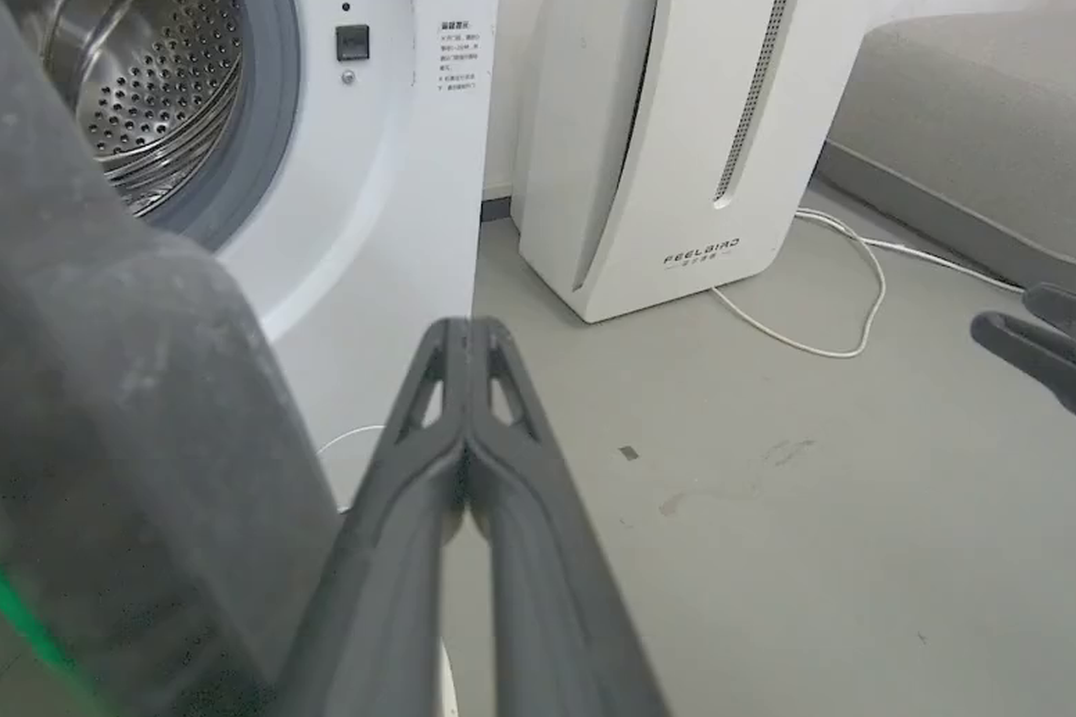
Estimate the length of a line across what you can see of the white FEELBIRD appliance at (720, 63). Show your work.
True size ≈ 40.2 cm
Edges: (536, 32), (844, 85)
Apparent size = √((844 - 536)² + (85 - 32)²) = 313 px
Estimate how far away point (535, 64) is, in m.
1.04
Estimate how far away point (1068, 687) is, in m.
0.60
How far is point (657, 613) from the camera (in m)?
0.65
